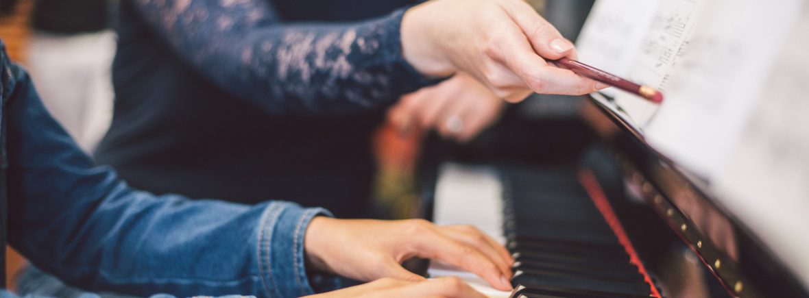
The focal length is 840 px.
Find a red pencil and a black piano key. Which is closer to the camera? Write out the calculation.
Red pencil: pixel (611, 79), depth ≈ 53.7 cm
Black piano key: pixel (582, 271), depth ≈ 64.1 cm
Depths: 53.7 < 64.1
Closer: red pencil
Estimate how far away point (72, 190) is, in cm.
68.4
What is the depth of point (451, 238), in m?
0.639
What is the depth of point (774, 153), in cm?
50.5
